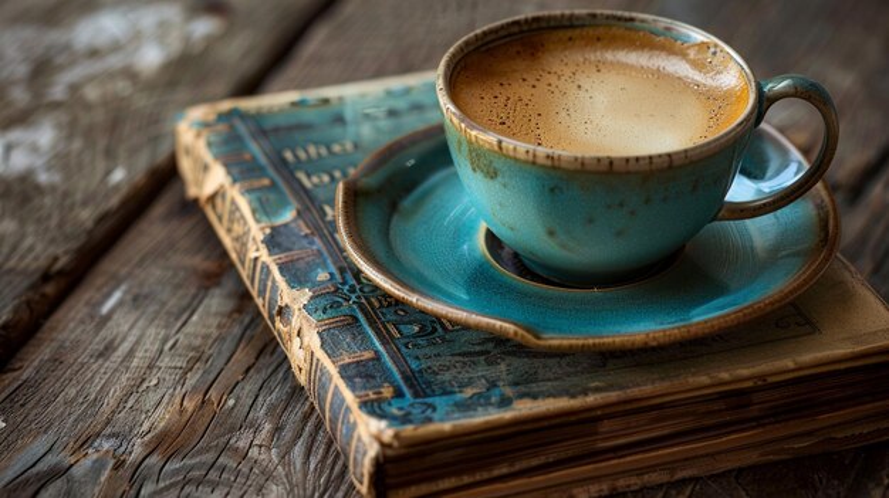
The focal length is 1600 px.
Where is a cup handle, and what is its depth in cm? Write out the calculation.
Location: (820, 162)
Edge pixels: (761, 214), (814, 81)
Apparent span = √((814 − 761)² + (214 − 81)²) = 143 px
Physical span ≈ 4.2 cm
Distance from the camera = focal length × physical span ÷ apparent span = 1600 × 4.2 ÷ 143 = 47.0 cm
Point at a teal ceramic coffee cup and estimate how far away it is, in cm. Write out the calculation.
Location: (612, 190)
Edge pixels: (462, 179), (831, 156)
Apparent span = √((831 − 462)² + (179 − 156)²) = 370 px
Physical span ≈ 10.6 cm
Distance from the camera = focal length × physical span ÷ apparent span = 1600 × 10.6 ÷ 370 = 45.8 cm
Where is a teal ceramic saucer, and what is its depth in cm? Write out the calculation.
Location: (533, 310)
Edge pixels: (341, 237), (818, 271)
Apparent span = √((818 − 341)² + (271 − 237)²) = 478 px
Physical span ≈ 14.6 cm
Distance from the camera = focal length × physical span ÷ apparent span = 1600 × 14.6 ÷ 478 = 48.9 cm
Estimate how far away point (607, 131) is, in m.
0.49
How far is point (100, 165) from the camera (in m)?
0.62
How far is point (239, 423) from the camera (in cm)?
48.1
